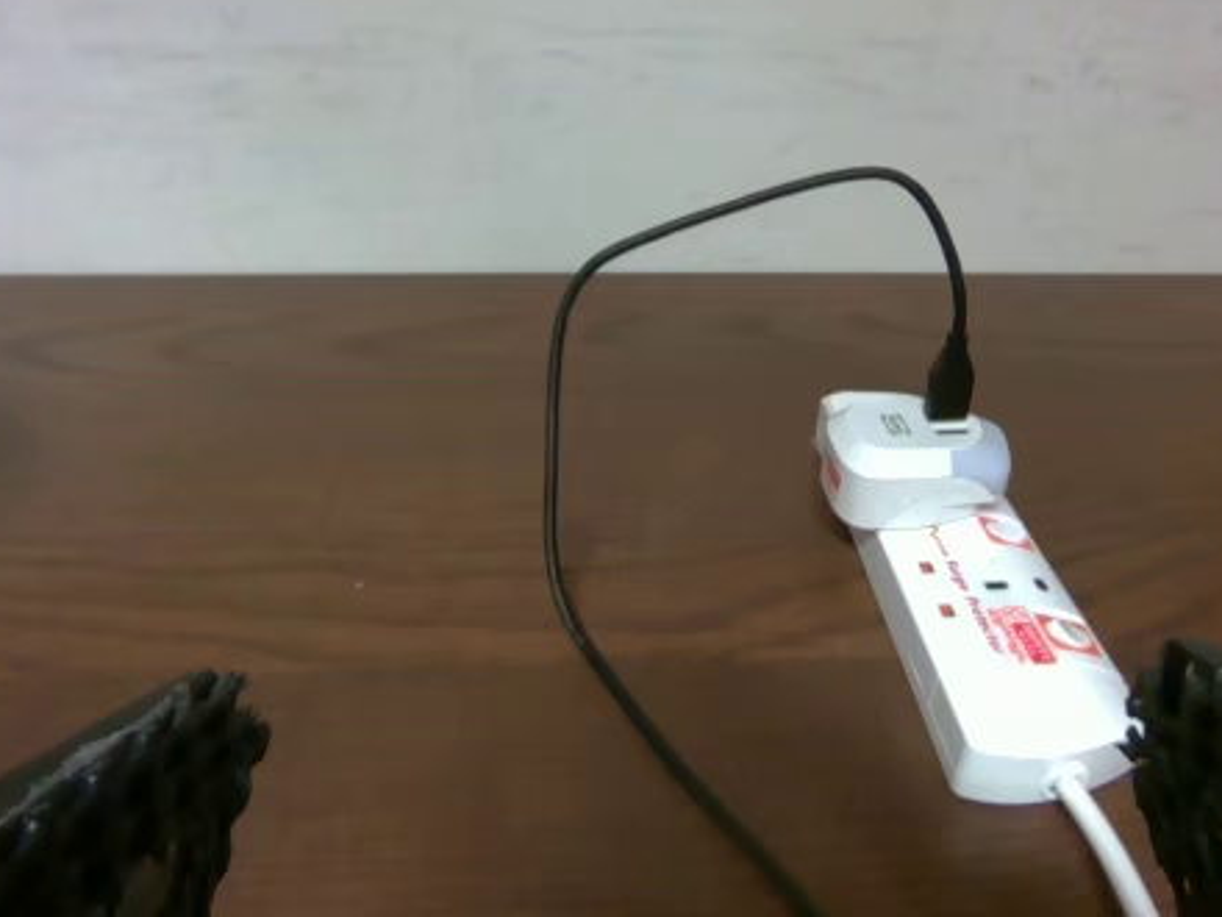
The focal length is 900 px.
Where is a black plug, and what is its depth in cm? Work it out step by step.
Pixel: (948, 376)
Endpoints: (949, 337), (949, 418)
Size in pixels = 418 - 337 = 81 px
Real size: about 3.2 cm
Depth = focal length * real size / size in pixels = 900 * 3.2 / 81 = 35.6 cm
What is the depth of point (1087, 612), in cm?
34.5
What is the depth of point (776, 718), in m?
0.297
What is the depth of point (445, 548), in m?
0.367
